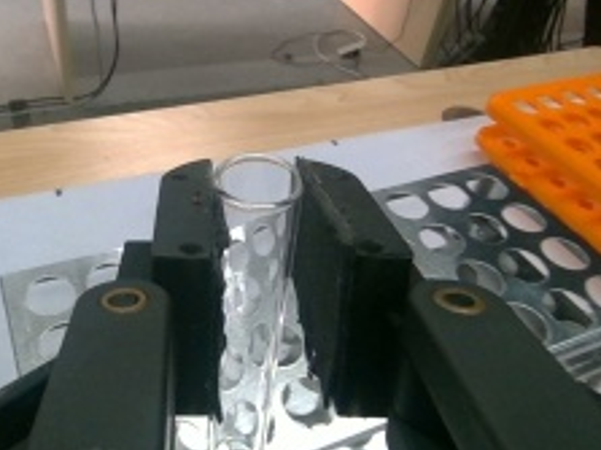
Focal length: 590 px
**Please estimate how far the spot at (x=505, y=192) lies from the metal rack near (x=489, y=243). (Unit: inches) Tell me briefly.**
About 1.6 inches.

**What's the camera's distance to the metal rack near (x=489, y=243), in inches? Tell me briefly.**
10.6 inches from the camera.

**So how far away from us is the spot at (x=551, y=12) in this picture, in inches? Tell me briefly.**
58.4 inches.

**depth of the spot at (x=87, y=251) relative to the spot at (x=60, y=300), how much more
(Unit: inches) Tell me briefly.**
The spot at (x=87, y=251) is 4.4 inches farther back.

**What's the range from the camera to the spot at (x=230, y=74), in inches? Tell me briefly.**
69.3 inches.

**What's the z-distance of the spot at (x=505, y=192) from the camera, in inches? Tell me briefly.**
Close to 11.8 inches.

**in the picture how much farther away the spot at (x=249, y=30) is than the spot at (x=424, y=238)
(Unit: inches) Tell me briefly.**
Roughly 68.2 inches.

